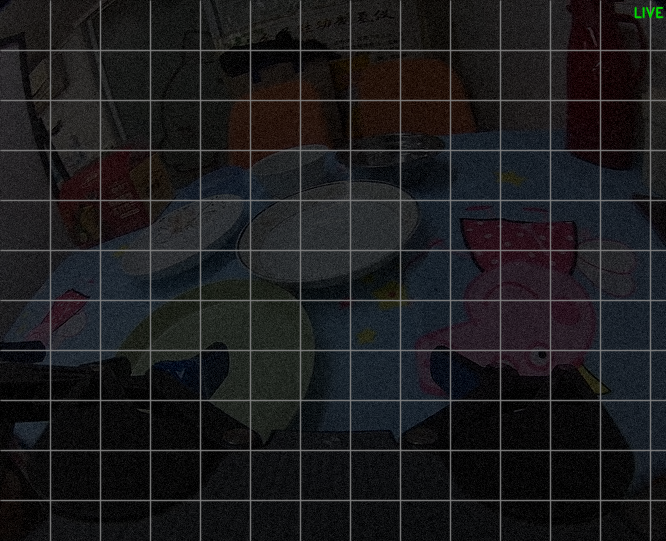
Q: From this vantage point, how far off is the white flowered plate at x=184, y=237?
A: approx. 39.9 centimeters
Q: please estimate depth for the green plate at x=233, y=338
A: approx. 22.9 centimeters
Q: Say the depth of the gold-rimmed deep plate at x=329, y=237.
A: approx. 31.0 centimeters
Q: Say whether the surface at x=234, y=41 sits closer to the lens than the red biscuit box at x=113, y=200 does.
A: no
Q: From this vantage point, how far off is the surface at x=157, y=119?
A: approx. 138.3 centimeters
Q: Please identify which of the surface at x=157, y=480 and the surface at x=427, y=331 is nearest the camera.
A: the surface at x=157, y=480
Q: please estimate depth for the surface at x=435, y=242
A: approx. 26.9 centimeters
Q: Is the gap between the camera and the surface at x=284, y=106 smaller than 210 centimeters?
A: yes
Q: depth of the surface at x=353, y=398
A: approx. 17.1 centimeters
